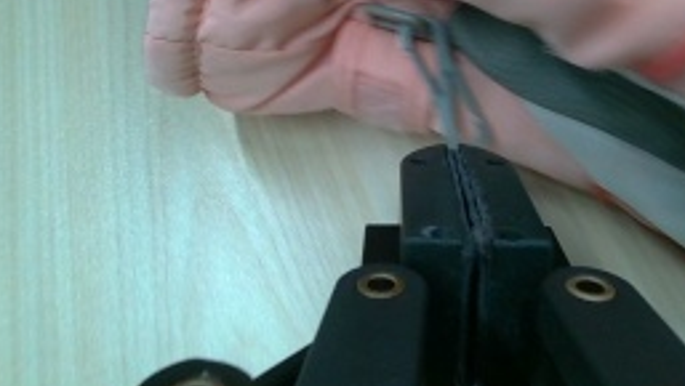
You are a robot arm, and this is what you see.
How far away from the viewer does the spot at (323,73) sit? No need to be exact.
About 0.13 m from the camera.

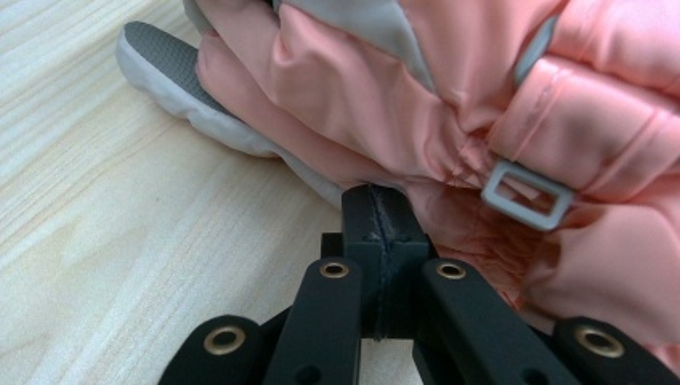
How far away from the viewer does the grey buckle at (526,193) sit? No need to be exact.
About 0.07 m from the camera.

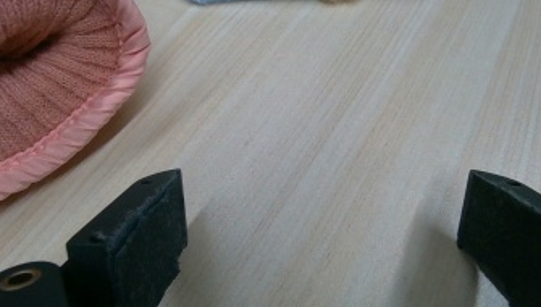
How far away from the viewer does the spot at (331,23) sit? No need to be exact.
About 0.15 m from the camera.

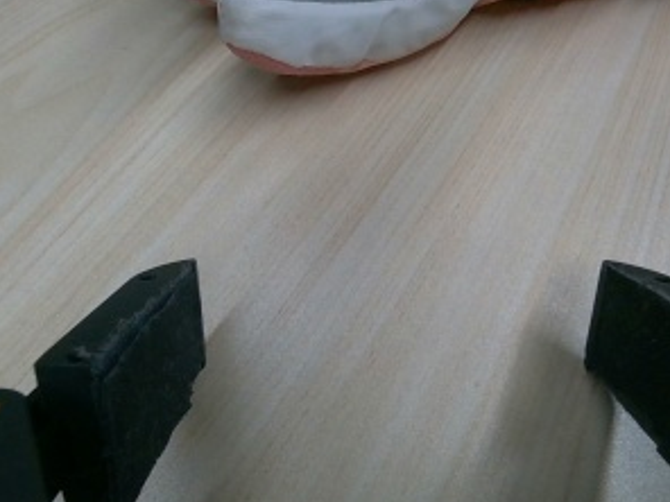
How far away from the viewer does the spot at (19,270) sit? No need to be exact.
About 0.12 m from the camera.

